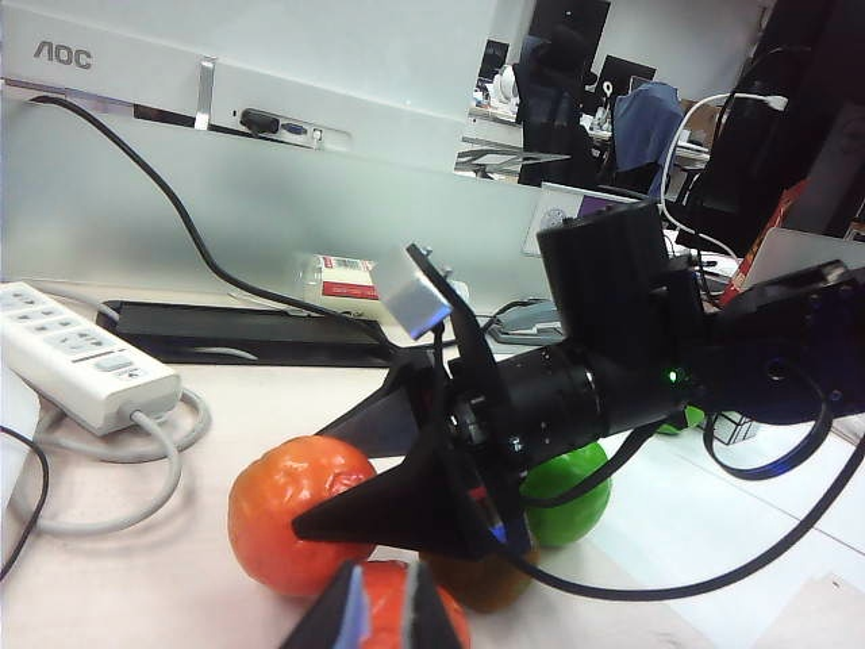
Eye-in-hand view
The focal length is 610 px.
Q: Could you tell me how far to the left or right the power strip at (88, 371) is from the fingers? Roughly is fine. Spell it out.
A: Two hundred twenty-four millimetres left
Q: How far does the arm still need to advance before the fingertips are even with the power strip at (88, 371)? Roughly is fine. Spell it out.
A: Two hundred seventy millimetres
